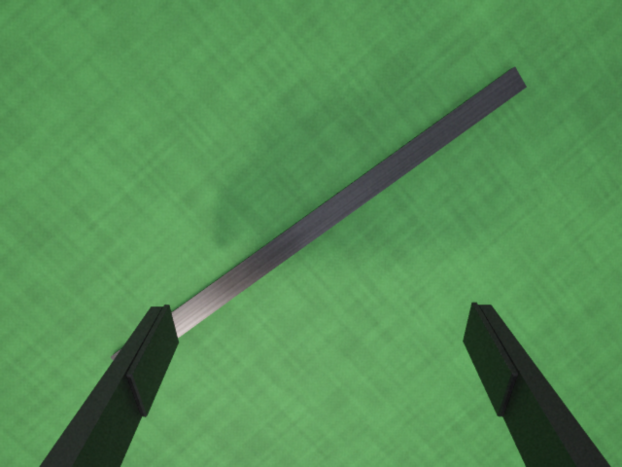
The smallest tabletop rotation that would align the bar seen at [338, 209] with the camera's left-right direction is 35°.
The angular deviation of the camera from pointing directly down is 9°.
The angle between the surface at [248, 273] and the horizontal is 0°.
